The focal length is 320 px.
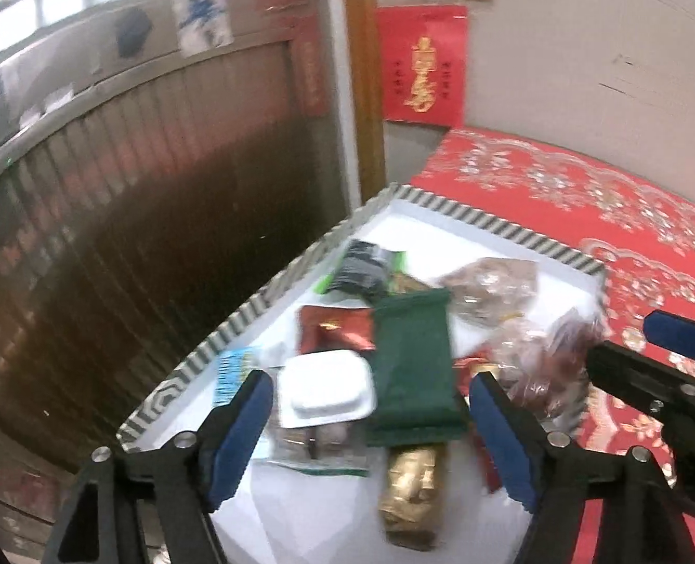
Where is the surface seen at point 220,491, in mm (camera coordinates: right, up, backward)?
(-33, -51, -62)

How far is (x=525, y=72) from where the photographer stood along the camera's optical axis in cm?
42.9

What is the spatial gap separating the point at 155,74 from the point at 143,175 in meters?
0.11

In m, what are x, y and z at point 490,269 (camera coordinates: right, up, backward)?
(0.102, 0.009, -0.211)

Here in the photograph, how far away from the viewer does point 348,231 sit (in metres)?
0.28

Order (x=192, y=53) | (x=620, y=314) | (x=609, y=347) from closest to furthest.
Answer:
(x=609, y=347)
(x=620, y=314)
(x=192, y=53)

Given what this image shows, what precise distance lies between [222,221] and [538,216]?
407mm

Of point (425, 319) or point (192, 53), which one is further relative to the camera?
point (192, 53)

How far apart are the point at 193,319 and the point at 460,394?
0.37 meters

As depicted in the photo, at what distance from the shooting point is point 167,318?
0.36m

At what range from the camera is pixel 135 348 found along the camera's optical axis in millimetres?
323

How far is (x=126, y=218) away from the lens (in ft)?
0.91

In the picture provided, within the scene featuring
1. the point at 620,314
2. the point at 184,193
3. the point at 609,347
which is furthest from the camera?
the point at 184,193

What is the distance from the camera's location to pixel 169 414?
0.605 feet

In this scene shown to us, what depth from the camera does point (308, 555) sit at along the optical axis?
0.13 meters

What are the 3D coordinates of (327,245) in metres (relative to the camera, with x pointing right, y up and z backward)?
(-0.016, 0.030, -0.264)

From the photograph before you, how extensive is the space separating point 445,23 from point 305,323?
59.1 cm

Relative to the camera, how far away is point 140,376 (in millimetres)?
333

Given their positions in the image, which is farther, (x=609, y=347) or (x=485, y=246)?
(x=485, y=246)

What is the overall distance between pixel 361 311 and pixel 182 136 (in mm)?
293

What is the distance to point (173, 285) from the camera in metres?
0.36

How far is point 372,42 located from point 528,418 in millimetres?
665

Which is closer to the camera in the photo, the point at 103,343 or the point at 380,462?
the point at 380,462
